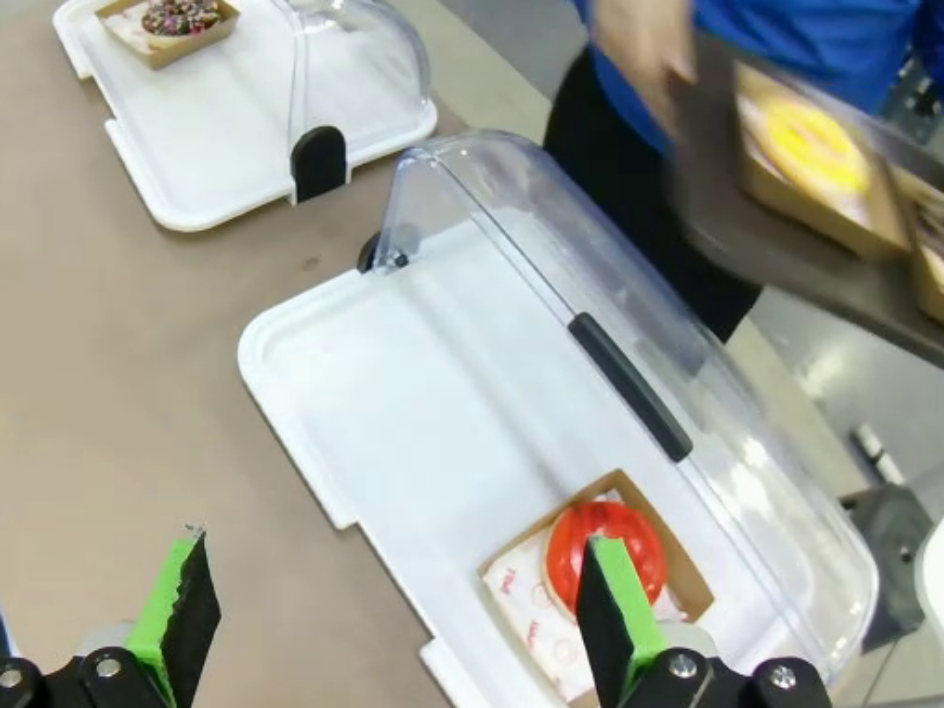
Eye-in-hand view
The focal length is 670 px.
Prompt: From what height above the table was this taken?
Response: The lens's height over the table is 0.482 meters.

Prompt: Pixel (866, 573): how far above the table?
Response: Measured up from the table, pixel (866, 573) is at 0.175 meters.

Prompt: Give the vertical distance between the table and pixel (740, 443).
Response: Relative to the table, the height of pixel (740, 443) is 0.192 meters.

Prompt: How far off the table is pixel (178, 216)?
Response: Pixel (178, 216) is 0.025 meters above the table.

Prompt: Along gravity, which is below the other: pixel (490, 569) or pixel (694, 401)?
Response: The one that's lower is pixel (490, 569).

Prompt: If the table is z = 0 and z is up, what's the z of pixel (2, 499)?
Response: Measured up from the table, pixel (2, 499) is at 0.000 meters.

